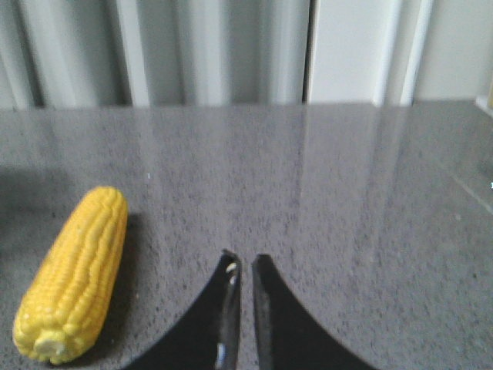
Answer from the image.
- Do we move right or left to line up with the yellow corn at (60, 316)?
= left
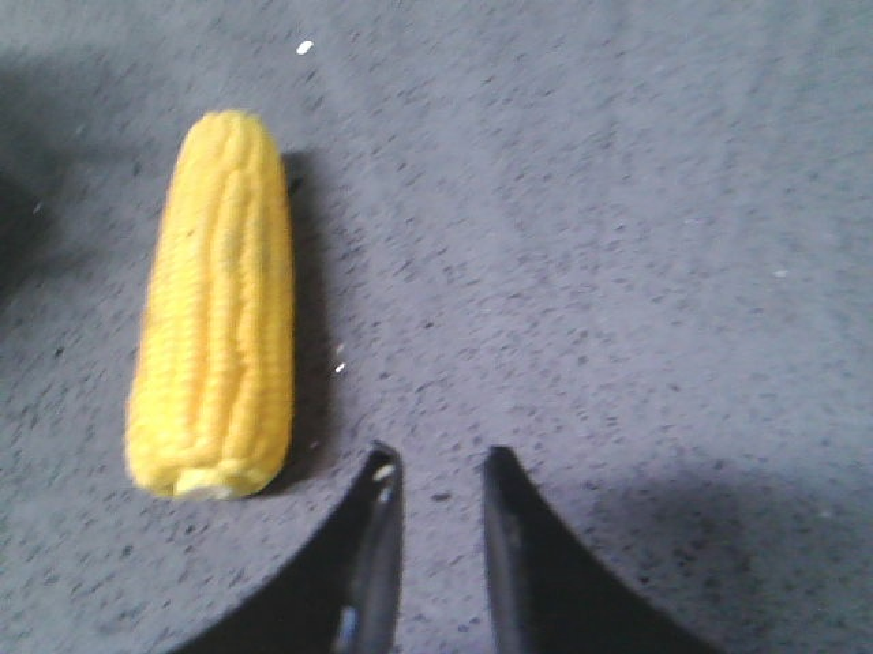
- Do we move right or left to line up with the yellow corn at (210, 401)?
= left
